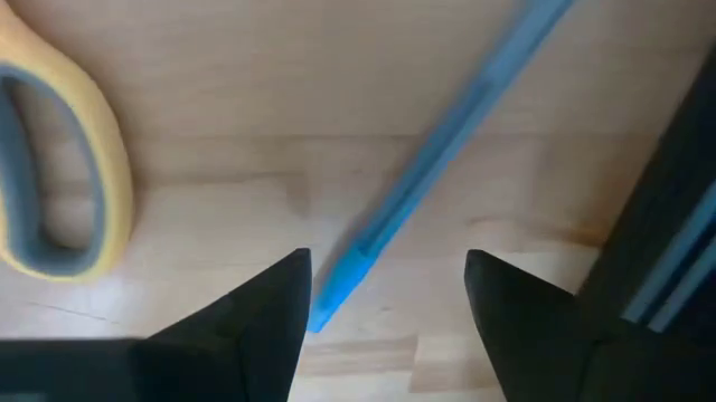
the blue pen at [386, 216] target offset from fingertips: left by 0 centimeters, up by 1 centimeter and forward by 1 centimeter
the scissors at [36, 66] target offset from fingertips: left by 8 centimeters, up by 6 centimeters and back by 2 centimeters
